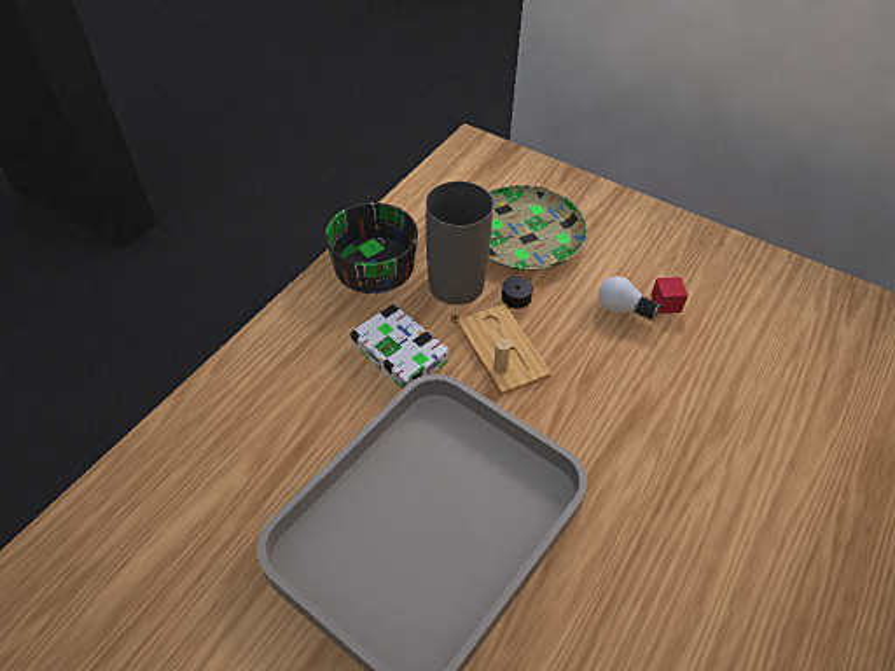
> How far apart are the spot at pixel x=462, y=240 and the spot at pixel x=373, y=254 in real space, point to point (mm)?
190 mm
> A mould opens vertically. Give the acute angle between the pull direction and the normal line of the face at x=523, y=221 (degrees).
0°
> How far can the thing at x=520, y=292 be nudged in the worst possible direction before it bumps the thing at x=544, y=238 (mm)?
16 mm
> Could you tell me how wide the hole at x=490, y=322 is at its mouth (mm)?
22 mm
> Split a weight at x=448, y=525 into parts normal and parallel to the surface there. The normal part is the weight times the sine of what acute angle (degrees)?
90°
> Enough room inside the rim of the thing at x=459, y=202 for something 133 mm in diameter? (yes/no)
no
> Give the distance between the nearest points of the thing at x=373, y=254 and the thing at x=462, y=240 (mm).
18 mm
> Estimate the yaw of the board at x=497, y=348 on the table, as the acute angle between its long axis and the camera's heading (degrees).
26°
